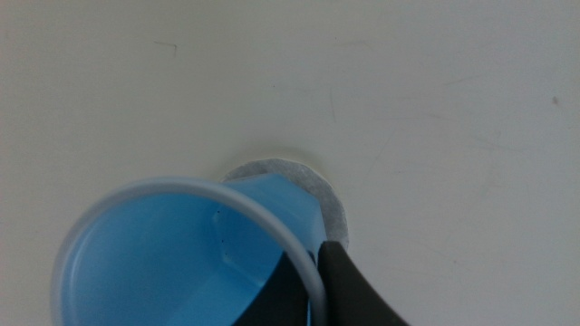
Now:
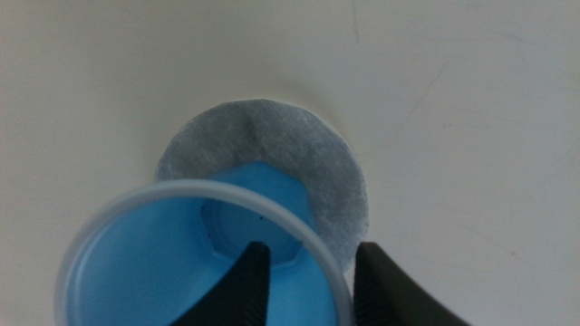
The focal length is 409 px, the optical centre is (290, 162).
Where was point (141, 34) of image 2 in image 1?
[196, 120]
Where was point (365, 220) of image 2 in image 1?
[346, 238]
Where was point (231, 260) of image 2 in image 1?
on the gripper
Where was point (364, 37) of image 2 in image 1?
[339, 117]
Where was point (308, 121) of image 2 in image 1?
[305, 171]
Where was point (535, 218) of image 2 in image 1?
[464, 234]
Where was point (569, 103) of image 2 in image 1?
[475, 155]
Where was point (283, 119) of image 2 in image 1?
[288, 171]
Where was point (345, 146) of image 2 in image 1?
[330, 187]
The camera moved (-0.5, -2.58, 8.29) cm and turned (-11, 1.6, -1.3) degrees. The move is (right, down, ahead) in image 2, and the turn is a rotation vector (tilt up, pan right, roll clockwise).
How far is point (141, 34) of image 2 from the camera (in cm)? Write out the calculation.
In image 1: (196, 120)
Lens distortion: small
Corrected for the turn = (196, 120) rotated by (11, -1.6, 1.3) degrees = (182, 35)
Shift in x = 182 - 141 = 41 px
Pixels from centre = 182 - 290 = -108 px
Depth = (focal length * move right - pixels from centre * move ahead) / shift = (409 * (-0.5) - (-108) * 8.29) / 41 = (-204.5 - (-895.32)) / 41 = 690.82 / 41 = 16.8 cm
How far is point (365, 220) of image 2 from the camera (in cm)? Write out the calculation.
In image 1: (346, 238)
Lens distortion: small
Corrected for the turn = (346, 238) rotated by (11, -1.6, 1.3) degrees = (333, 160)
Shift in y = 160 - 220 = -60 px
Pixels from centre = 160 - 162 = -2 px
Depth = (focal length * move down - pixels from centre * move ahead) / shift = (409 * (-2.58) - (-2) * 8.29) / (-60) = (-1055.22 - (-16.58)) / (-60) = -1038.64 / (-60) = 17.3 cm
